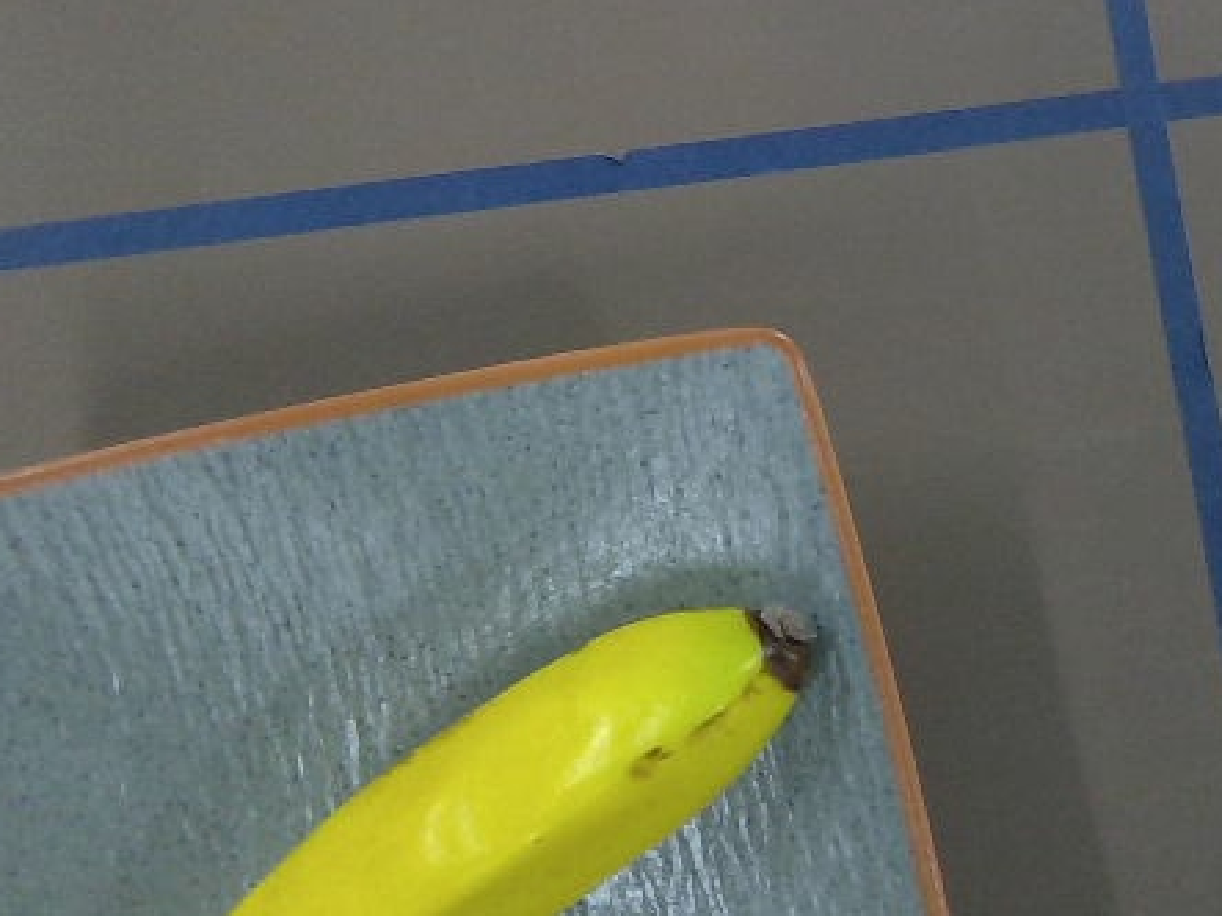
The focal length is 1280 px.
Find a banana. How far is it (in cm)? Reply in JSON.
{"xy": [564, 776], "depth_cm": 22.8}
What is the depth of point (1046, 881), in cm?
31.0
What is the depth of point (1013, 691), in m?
0.314
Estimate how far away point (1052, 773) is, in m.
0.312
